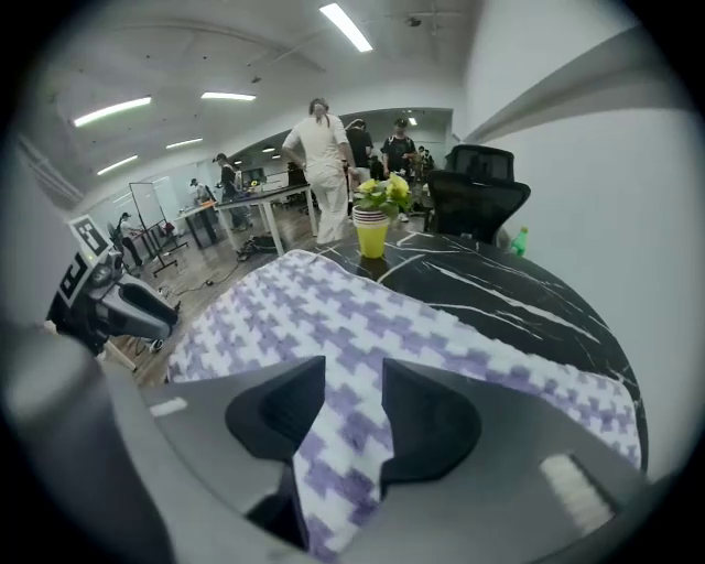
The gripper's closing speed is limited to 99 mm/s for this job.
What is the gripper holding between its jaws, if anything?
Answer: The gripper isn't holding anything, as its jaws are open over the cloth.
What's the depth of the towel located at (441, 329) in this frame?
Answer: 18.7 cm
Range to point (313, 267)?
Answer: 32.8 cm
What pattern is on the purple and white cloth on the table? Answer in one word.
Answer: Houndstooth
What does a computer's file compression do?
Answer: It encodes a file's data more compactly so that it takes up less storage space.
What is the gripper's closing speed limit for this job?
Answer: 99 mm/s
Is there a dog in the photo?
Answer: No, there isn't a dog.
